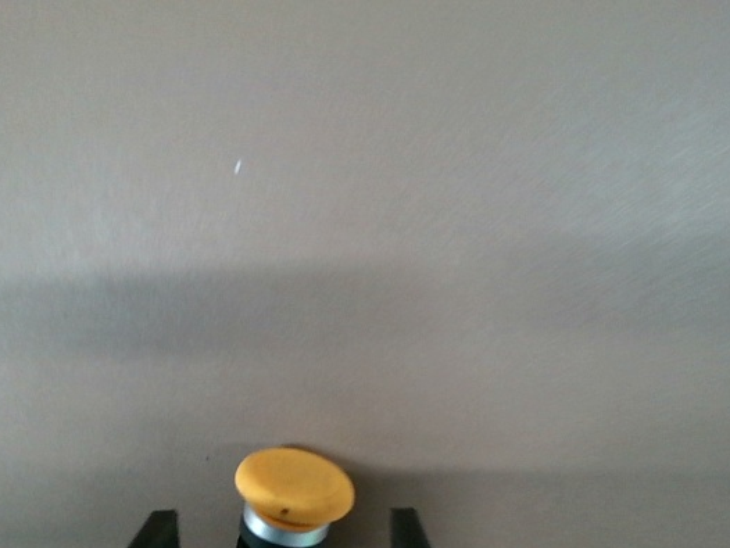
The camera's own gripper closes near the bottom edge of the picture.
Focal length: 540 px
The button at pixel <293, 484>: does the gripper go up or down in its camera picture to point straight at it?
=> Up.
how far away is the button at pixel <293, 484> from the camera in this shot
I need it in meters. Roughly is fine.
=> About 0.17m.
